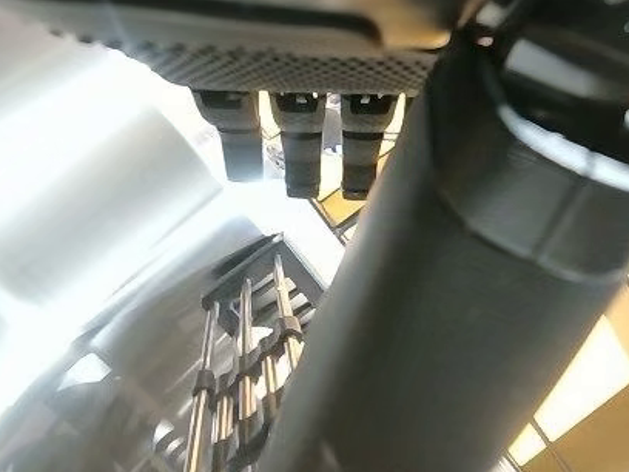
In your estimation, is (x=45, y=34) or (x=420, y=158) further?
(x=45, y=34)

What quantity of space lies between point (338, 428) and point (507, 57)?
0.055 meters

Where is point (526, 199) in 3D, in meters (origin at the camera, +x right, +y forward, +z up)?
(0.023, 0.048, 0.004)

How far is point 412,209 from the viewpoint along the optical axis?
5.5cm

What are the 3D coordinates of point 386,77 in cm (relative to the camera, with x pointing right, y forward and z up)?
(1.2, 7.8, 2.7)

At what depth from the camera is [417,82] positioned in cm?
7.8

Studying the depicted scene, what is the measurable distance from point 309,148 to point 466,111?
0.094 metres

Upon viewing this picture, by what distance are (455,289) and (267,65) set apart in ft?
0.158

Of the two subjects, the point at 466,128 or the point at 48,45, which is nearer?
the point at 466,128

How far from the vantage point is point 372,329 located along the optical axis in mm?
62

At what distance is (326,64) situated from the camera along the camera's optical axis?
0.076 m

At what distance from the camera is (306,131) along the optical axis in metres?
0.134

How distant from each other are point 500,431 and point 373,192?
0.125 ft

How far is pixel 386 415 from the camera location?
6.5cm

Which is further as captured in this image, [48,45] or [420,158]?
[48,45]

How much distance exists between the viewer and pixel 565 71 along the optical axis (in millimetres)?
49

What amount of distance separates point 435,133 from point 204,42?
0.119 feet

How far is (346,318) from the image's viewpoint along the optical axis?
6.5 centimetres

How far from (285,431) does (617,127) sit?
6.9 centimetres

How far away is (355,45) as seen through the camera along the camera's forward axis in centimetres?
6.7

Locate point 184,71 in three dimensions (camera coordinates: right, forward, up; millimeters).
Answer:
(-21, 77, 26)
